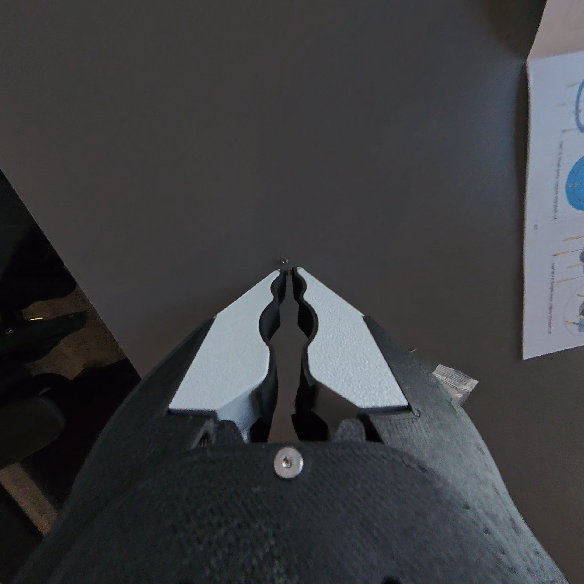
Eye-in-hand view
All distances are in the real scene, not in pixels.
- Distance (the spot at x=111, y=251, the spot at x=546, y=125): 299 millimetres
- the spot at x=541, y=120 / the spot at x=450, y=57 distance: 76 millimetres
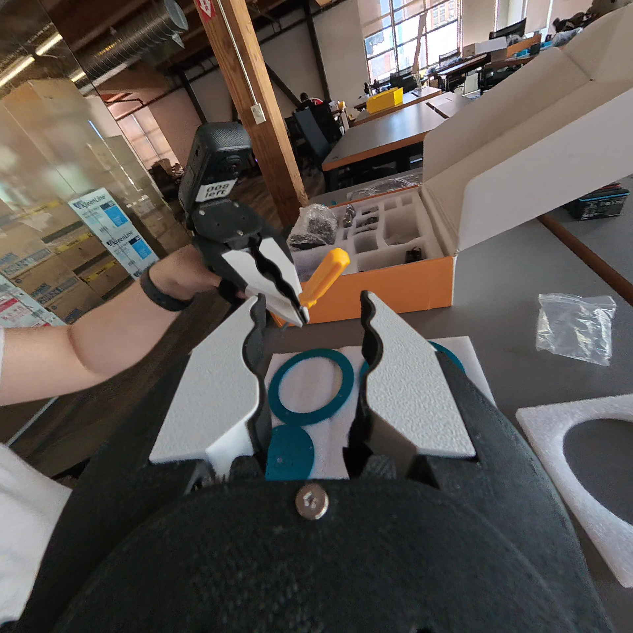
- Distance (the spot at x=308, y=299, the spot at x=322, y=125): 3291 millimetres
- the spot at x=367, y=340 / the spot at x=224, y=206 distance: 250 millimetres
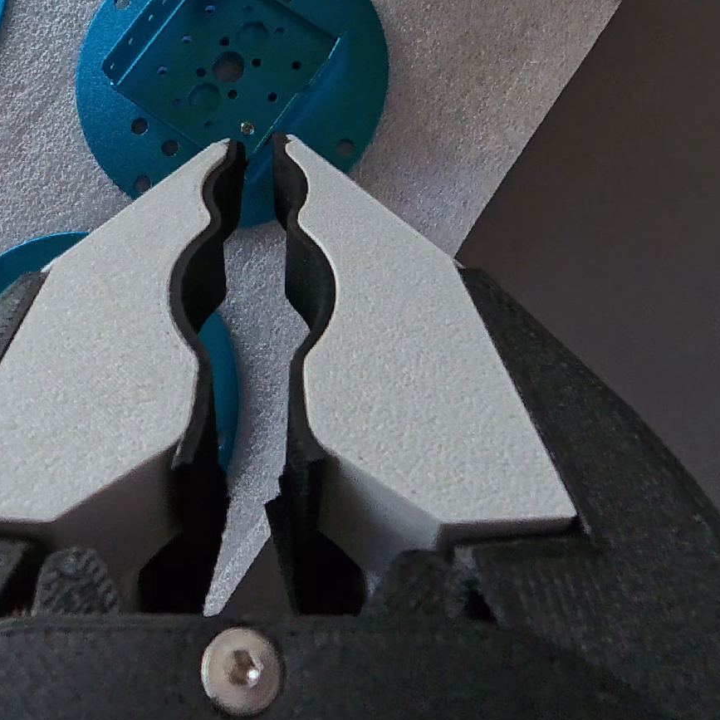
- Distance (the spot at x=168, y=222, the spot at x=195, y=245): 8 millimetres
- the spot at x=164, y=413 / the spot at x=324, y=135 distance: 102 millimetres
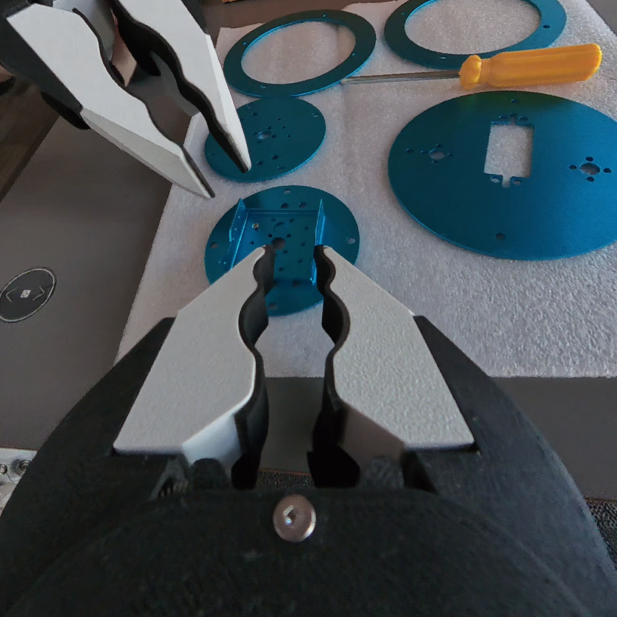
- Distance (the spot at x=158, y=522, the spot at x=13, y=391): 164 millimetres
- the spot at x=471, y=308 / the spot at x=121, y=117 distance: 172 millimetres
